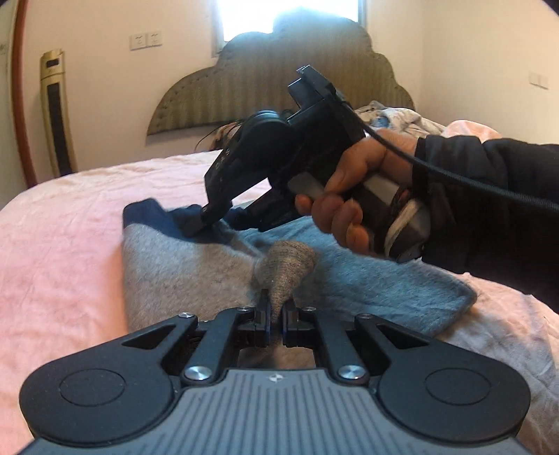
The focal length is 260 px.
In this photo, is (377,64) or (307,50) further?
(377,64)

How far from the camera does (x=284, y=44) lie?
1231 millimetres

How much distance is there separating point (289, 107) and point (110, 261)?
144.3 cm

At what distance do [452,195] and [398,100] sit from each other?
2.130 m

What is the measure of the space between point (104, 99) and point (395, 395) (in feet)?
4.823

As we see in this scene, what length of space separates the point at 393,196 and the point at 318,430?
0.479 ft

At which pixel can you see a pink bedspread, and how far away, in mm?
(70, 252), 270 mm

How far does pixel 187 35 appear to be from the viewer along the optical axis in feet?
3.378

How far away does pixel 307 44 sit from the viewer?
1.280 metres

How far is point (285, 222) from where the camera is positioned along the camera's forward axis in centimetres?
25.7

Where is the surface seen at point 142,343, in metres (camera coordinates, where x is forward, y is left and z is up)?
(0.075, 0.046, -0.038)

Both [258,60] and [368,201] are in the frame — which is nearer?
[368,201]

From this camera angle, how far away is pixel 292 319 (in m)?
0.104

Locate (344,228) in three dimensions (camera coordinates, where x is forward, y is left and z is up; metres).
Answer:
(0.170, -0.046, 0.003)

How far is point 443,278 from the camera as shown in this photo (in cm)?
21.1

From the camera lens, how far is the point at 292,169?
199 millimetres

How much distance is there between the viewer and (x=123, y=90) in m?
1.011

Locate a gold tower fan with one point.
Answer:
(56, 116)

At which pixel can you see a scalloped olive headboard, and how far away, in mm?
[252,91], 1302 mm

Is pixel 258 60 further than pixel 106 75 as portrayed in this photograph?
Yes
